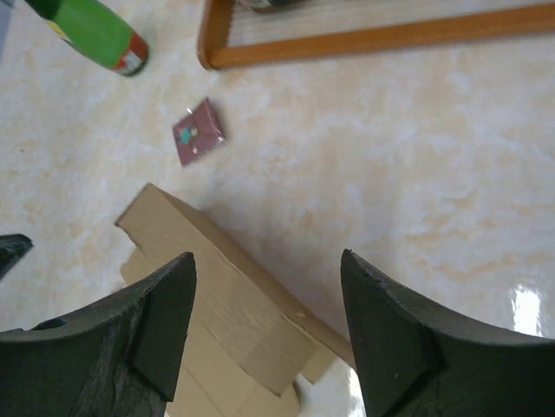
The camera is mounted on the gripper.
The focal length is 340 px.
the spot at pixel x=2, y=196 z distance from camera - 577 mm
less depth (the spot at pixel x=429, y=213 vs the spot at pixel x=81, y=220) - The spot at pixel x=429, y=213
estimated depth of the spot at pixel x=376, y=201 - 315 mm
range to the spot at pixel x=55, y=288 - 480 mm
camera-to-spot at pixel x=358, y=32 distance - 326 mm
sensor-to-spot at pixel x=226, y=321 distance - 249 mm
